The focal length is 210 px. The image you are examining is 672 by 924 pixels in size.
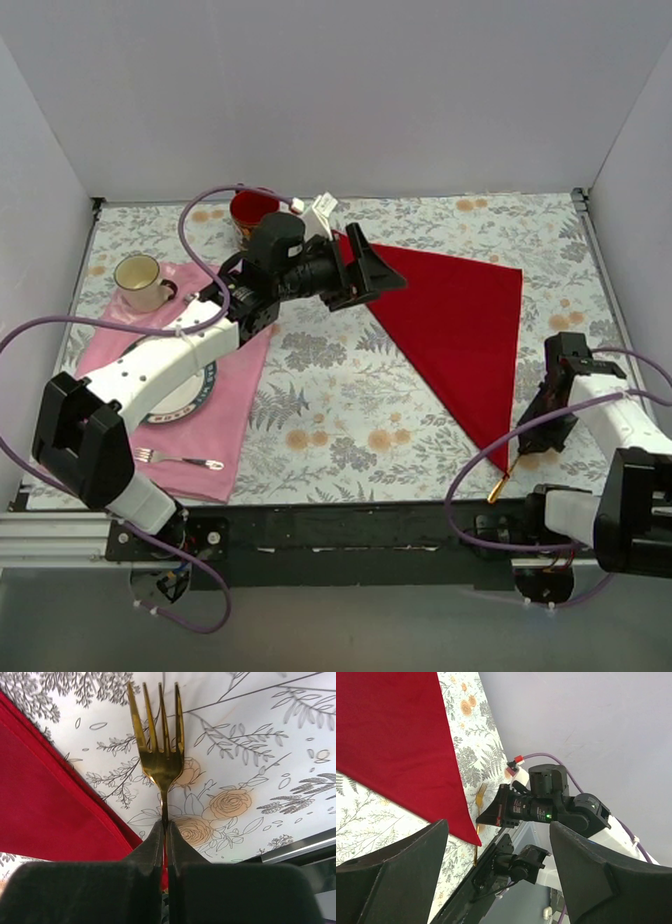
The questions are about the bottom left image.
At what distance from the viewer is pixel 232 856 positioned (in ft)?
0.584

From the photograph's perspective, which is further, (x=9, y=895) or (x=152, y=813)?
(x=152, y=813)

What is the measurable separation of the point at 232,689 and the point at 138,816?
0.095 metres

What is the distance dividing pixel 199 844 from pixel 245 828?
0.123 ft

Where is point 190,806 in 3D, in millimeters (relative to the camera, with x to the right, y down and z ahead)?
(15, 4, 138)

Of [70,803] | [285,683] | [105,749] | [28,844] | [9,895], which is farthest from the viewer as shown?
[28,844]

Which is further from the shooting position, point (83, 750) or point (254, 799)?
point (254, 799)

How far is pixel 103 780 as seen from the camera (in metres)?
0.124

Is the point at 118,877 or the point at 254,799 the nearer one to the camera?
the point at 118,877

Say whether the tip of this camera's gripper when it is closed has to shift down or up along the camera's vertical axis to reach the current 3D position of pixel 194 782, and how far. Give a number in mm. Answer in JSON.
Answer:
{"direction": "up", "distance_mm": 30}

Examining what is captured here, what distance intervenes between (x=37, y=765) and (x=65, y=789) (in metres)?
0.020

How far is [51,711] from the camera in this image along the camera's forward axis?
9.6 centimetres

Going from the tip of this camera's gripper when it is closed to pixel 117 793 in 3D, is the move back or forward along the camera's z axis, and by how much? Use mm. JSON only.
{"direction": "back", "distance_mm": 19}

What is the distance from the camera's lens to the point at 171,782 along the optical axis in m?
0.119

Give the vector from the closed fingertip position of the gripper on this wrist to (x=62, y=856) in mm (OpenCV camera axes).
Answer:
(-89, 29, 26)

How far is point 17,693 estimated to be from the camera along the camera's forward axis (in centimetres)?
9.1

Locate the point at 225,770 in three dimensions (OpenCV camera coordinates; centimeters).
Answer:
(3.3, -1.7, 11.8)

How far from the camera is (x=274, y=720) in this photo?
0.318 feet

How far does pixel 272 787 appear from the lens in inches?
4.93

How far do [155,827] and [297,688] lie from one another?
100 millimetres

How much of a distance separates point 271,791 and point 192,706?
7.3 centimetres

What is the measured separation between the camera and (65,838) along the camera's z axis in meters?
0.158

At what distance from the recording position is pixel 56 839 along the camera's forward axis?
0.159 m

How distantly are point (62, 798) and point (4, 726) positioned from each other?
0.159ft

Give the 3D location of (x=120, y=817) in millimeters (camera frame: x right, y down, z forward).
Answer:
(-34, 12, 146)

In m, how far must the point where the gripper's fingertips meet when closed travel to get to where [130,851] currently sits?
0.036

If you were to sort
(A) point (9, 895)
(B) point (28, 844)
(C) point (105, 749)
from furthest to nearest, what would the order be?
(B) point (28, 844)
(C) point (105, 749)
(A) point (9, 895)
